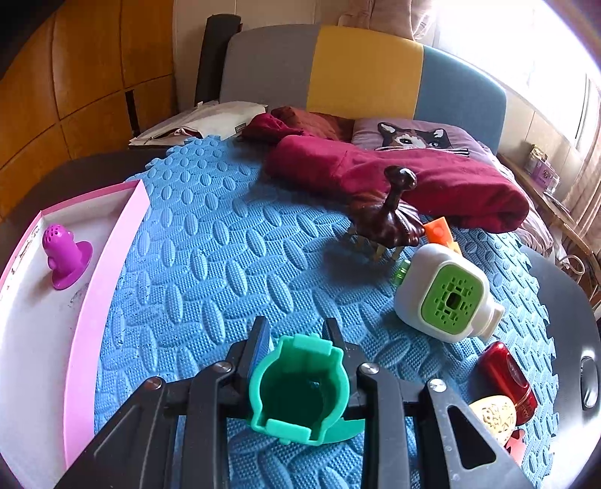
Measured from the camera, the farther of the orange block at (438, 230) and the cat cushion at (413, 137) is the cat cushion.
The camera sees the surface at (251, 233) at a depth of 18.2 cm.
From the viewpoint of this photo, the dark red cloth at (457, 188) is 18.0 cm away.
